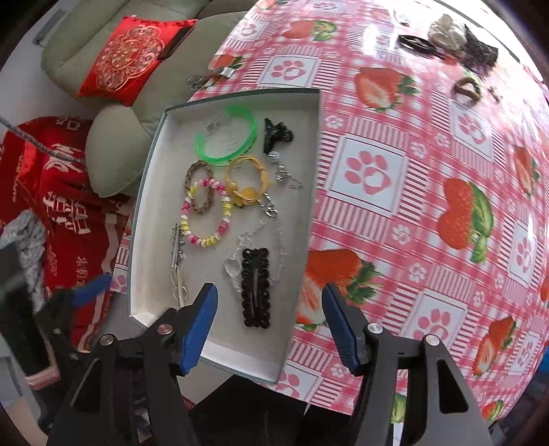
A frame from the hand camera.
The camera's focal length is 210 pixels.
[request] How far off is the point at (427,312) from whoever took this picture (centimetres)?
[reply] It's about 15.8 centimetres away.
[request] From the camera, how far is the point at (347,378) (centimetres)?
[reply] 17.7 centimetres from the camera.
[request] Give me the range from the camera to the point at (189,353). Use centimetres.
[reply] It's roughly 7.0 centimetres from the lens.
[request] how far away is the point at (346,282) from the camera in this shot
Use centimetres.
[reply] Roughly 18.8 centimetres.
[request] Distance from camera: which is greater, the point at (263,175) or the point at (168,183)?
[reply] The point at (168,183) is further.
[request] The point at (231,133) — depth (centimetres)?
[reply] The point at (231,133) sits about 22.9 centimetres away.
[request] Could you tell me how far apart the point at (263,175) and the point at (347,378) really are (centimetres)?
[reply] Around 23.4 centimetres.
